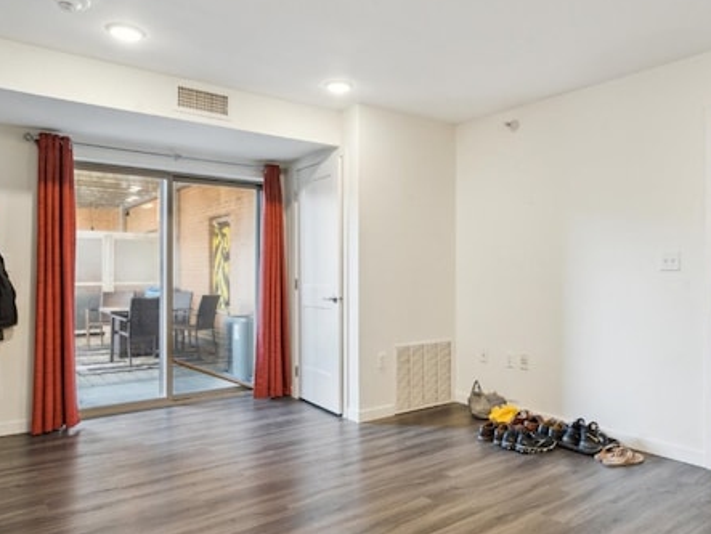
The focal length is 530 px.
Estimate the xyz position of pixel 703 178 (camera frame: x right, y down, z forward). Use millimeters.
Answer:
(2158, -547, 3102)

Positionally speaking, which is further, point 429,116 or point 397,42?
point 429,116

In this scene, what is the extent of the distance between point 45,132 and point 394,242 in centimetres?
282

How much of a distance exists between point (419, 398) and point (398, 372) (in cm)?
33

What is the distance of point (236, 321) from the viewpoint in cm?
553

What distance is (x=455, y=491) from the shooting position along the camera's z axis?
9.53 ft

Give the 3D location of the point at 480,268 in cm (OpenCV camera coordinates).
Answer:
(112, 1, 462)

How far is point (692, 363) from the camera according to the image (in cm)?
317

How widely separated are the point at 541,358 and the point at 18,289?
405cm

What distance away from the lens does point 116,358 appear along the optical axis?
199 inches

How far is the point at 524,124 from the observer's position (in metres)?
4.23

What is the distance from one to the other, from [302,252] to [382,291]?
1042mm

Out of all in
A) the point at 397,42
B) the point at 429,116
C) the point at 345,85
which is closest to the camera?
the point at 397,42

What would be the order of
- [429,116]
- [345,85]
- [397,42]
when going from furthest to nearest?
[429,116] → [345,85] → [397,42]

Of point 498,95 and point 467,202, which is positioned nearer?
point 498,95

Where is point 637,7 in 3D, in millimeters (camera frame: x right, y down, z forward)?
(1463, -1346, 2603)

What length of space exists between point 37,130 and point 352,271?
264 cm

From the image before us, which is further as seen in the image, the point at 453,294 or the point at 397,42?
the point at 453,294

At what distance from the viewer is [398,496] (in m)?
2.88

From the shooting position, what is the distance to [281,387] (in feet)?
17.0

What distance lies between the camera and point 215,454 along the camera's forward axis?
11.9ft

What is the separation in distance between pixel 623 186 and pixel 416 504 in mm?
2499

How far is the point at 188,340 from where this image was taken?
5240 mm
